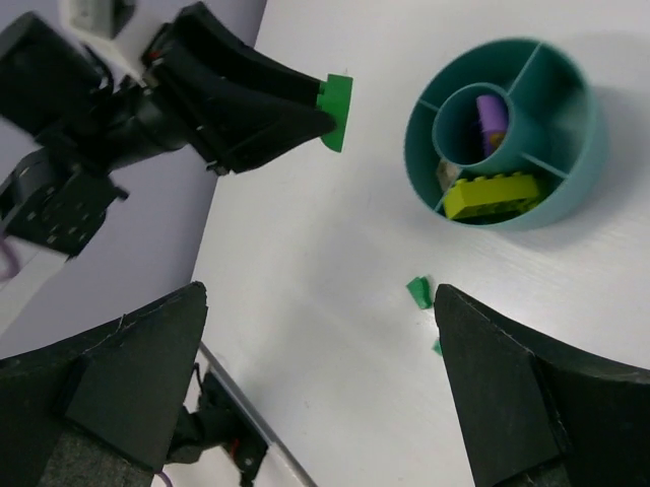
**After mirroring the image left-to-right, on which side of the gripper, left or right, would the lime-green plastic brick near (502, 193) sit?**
left

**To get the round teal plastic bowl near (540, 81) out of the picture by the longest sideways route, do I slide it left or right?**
left

